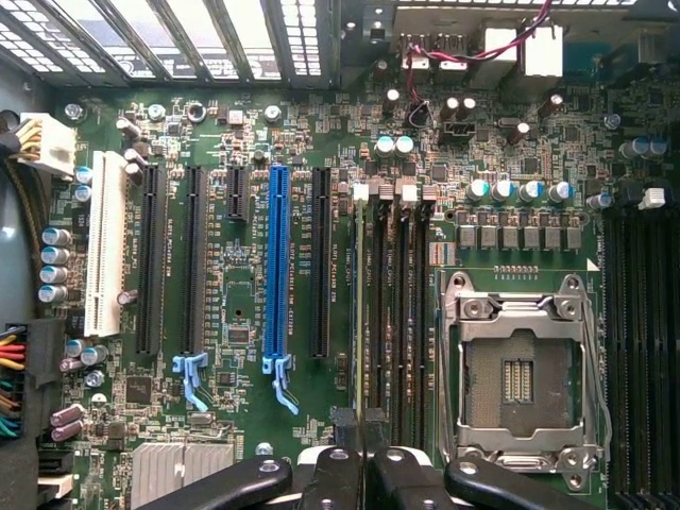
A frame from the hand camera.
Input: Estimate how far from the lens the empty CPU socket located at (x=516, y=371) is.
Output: 0.20 m
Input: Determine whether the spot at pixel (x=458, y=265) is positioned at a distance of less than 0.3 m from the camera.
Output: yes
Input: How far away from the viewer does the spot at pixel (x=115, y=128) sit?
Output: 0.21 m
